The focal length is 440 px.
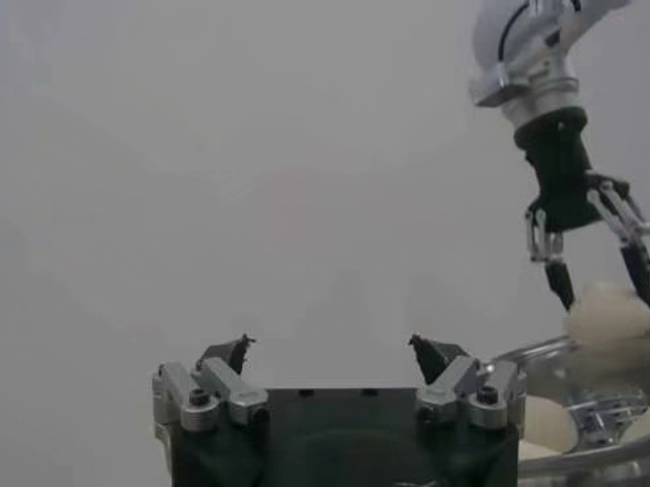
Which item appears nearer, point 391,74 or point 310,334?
point 310,334

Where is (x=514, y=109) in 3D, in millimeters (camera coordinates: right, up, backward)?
(177, 126, -414)

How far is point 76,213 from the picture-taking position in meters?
0.616

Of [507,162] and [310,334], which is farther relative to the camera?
[507,162]

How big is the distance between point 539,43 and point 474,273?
439 millimetres

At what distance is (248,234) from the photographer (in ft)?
2.194

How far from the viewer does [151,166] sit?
65.5 centimetres

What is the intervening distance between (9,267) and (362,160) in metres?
0.552

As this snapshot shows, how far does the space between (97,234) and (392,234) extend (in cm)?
45.3

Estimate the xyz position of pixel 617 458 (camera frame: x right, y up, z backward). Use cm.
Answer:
(14.7, -10.8, -22.3)

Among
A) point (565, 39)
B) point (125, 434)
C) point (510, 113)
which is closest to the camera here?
point (565, 39)

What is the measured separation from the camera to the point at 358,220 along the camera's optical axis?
713 mm

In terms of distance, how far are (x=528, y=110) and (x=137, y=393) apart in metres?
0.588

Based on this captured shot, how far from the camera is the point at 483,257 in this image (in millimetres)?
745

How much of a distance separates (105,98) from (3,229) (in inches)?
9.58

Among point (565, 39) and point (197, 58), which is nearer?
point (565, 39)

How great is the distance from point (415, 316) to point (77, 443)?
514 mm

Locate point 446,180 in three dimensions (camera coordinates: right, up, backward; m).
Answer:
(0.210, 0.109, -0.764)

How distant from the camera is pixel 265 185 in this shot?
2.267ft

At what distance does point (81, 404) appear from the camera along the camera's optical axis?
0.574 metres

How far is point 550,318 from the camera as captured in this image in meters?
0.742

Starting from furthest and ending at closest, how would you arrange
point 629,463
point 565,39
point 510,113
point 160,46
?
point 160,46 > point 510,113 > point 565,39 > point 629,463

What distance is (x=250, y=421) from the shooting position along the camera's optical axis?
0.488ft
